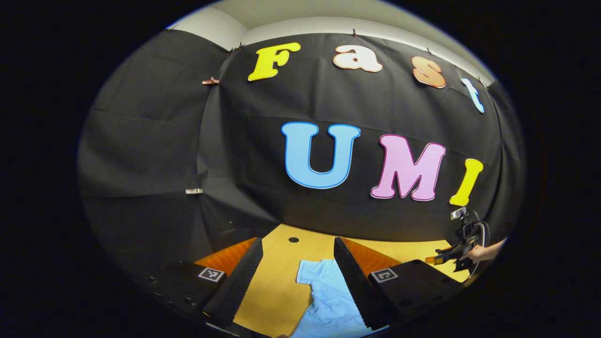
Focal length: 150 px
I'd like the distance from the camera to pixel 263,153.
About 0.711m.

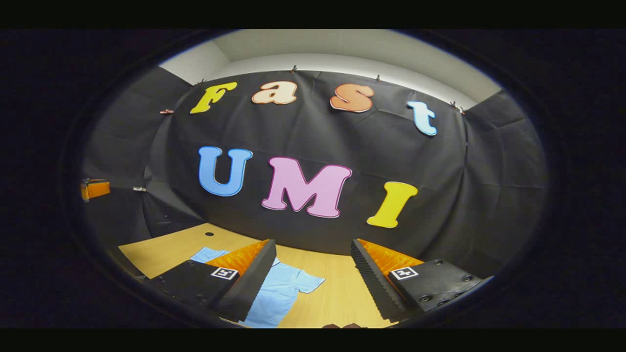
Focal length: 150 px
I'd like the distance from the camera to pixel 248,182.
About 0.678m.

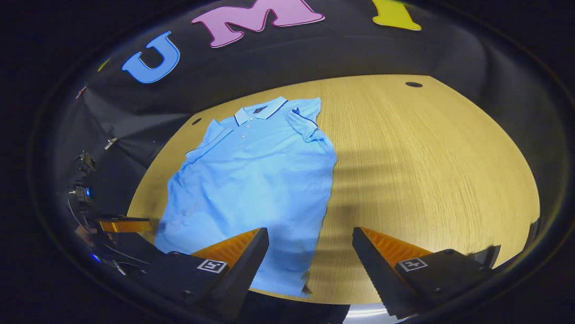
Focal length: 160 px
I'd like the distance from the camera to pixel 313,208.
About 0.210m.

